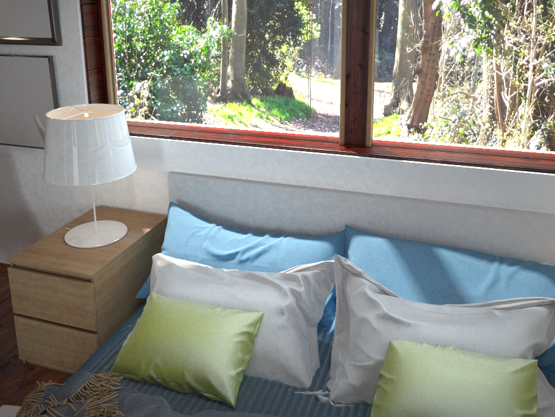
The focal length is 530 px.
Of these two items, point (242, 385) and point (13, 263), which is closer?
point (242, 385)

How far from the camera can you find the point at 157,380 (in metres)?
1.91

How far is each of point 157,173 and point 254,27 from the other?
88 cm

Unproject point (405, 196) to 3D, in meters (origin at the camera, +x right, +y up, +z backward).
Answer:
(0.55, 0.05, -2.31)

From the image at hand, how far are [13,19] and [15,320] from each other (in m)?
1.46

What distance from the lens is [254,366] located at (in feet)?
6.43

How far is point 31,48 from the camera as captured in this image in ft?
8.68

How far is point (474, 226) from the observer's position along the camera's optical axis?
2.22m

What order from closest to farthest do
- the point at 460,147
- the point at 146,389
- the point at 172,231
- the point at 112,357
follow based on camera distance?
the point at 146,389 → the point at 112,357 → the point at 460,147 → the point at 172,231

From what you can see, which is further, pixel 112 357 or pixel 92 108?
pixel 92 108

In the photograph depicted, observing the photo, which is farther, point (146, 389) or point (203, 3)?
point (203, 3)

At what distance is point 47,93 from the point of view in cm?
267

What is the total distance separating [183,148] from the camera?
101 inches

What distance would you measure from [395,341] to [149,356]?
0.82 m

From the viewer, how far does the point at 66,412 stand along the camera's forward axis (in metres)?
1.76

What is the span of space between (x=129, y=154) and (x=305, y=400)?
1235 millimetres

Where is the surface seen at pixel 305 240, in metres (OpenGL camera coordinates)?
(0.12, -0.13, -2.35)

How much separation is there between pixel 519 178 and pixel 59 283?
6.26 feet

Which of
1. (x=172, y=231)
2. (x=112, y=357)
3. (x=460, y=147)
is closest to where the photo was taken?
(x=112, y=357)

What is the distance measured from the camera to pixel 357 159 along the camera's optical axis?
2.31 metres

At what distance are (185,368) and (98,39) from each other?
5.59 feet

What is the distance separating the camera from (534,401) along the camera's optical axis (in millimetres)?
1678

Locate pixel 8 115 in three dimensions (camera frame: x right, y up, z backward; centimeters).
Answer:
(-145, 50, -280)
